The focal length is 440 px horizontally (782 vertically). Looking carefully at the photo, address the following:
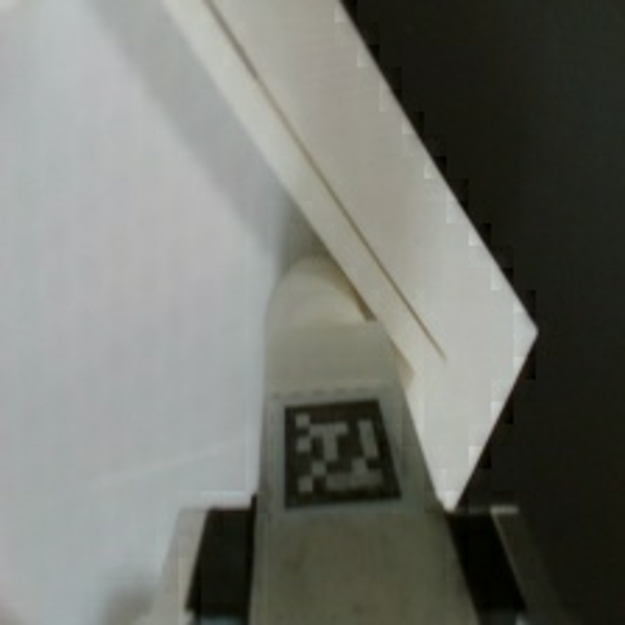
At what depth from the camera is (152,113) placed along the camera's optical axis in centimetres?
13.2

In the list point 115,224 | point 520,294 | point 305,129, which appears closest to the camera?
point 305,129

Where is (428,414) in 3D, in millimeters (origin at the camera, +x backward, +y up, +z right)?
(-133, -18, 34)

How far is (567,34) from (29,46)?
166 millimetres

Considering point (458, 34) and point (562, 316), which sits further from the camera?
point (562, 316)

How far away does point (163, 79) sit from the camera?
13.1 centimetres

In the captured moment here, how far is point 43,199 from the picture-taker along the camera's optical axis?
13.2 centimetres

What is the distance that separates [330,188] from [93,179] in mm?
73

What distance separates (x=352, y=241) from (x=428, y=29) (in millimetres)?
51

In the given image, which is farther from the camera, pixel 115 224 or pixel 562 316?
pixel 562 316

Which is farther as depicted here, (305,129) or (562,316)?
(562,316)

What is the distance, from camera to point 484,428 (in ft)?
0.449

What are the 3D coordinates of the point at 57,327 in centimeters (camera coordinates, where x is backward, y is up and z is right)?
(-13.9, -0.4, -8.1)

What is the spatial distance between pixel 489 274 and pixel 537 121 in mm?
44

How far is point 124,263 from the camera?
0.138m

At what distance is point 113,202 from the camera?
0.443 feet

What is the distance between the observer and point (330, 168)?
0.117 meters

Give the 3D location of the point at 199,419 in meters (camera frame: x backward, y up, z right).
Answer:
(-0.149, -0.021, -0.040)

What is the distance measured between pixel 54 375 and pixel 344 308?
0.094m

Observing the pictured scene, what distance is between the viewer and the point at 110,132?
132mm

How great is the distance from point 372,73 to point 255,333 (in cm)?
6.2

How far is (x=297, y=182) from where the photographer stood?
0.116 meters

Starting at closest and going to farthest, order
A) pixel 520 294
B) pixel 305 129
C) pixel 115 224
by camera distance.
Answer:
pixel 305 129, pixel 115 224, pixel 520 294
